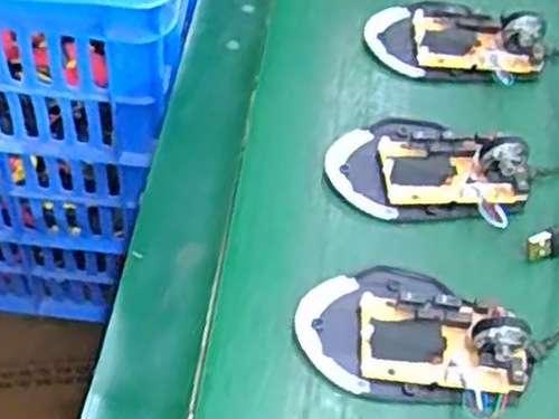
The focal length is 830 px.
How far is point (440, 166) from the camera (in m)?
0.456
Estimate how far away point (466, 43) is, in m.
0.514
